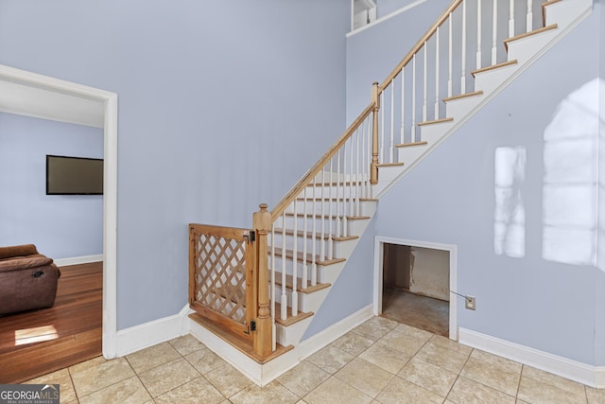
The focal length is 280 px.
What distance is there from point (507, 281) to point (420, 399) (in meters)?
1.21

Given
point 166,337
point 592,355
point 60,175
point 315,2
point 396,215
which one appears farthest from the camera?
point 60,175

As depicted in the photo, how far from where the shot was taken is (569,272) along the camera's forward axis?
201cm

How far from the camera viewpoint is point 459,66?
3473mm

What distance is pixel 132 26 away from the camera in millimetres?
2250

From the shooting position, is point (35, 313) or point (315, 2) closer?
point (35, 313)

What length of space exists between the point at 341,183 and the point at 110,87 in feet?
8.43

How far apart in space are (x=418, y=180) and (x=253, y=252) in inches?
69.7

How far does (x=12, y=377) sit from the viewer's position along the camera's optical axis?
6.25 ft

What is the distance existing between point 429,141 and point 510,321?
1.65 metres

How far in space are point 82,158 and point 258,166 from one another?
4051mm

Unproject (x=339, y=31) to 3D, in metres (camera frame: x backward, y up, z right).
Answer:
(-4.38, 2.67, 0.59)

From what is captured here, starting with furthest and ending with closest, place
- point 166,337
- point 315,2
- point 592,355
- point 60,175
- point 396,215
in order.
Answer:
point 60,175 > point 315,2 > point 396,215 > point 166,337 > point 592,355

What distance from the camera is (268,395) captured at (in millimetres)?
1781

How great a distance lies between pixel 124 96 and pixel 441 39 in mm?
3675

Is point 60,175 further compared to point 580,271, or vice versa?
point 60,175

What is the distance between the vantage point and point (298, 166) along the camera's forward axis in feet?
12.1

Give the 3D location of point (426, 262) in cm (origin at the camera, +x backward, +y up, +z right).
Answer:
(-383, -83, 171)

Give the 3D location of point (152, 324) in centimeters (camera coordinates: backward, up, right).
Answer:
(-237, -104, -127)

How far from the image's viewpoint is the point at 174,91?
2.48m

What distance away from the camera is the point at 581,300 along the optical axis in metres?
1.96

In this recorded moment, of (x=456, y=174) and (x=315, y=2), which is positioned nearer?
(x=456, y=174)

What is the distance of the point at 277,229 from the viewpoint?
3146 mm
